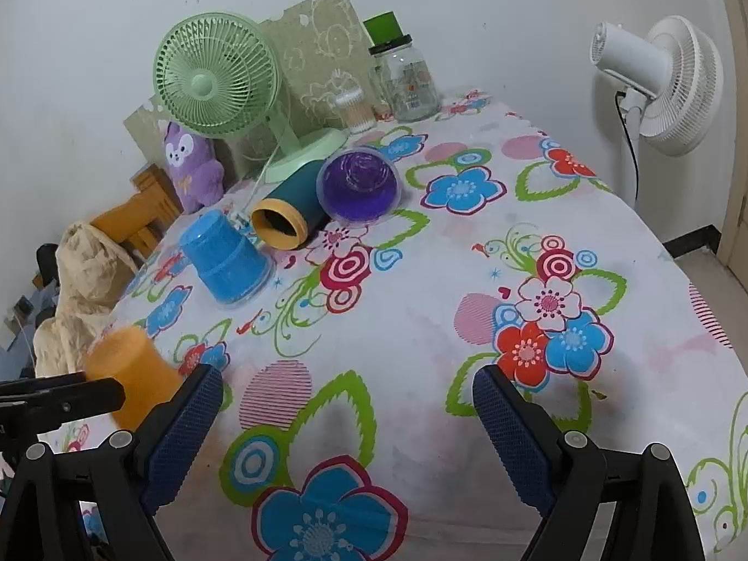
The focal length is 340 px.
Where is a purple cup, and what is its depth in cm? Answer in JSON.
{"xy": [356, 183], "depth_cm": 32.0}
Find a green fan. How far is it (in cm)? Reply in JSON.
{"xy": [217, 69], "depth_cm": 39.3}
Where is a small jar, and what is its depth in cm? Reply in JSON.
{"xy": [356, 114], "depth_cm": 56.5}
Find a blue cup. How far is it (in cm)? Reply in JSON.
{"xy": [226, 260], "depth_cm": 29.4}
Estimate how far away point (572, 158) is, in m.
0.260
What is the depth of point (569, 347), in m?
0.147
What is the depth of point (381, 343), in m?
0.208
